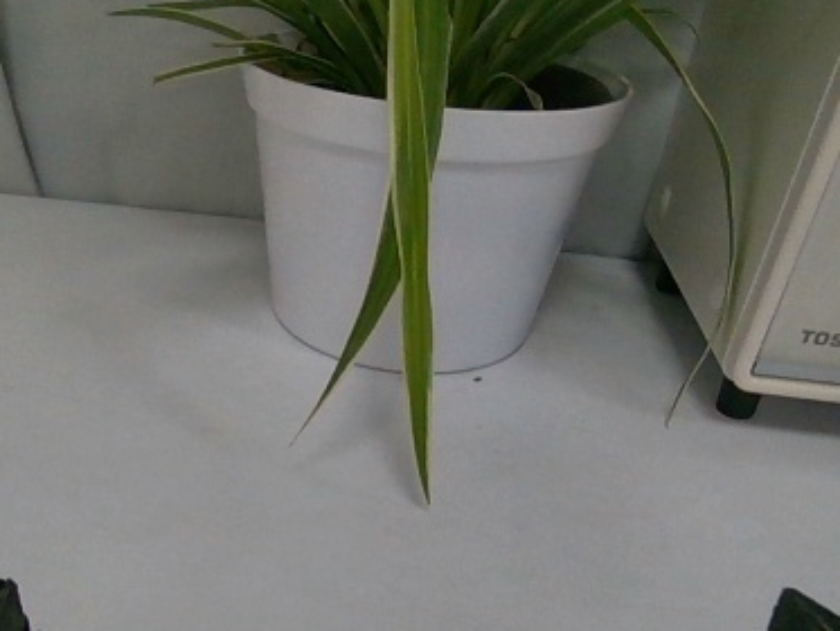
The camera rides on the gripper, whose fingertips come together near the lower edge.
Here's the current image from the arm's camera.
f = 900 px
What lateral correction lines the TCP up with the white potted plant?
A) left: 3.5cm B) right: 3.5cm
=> B
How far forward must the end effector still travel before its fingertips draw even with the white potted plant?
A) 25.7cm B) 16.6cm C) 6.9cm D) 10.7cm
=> A
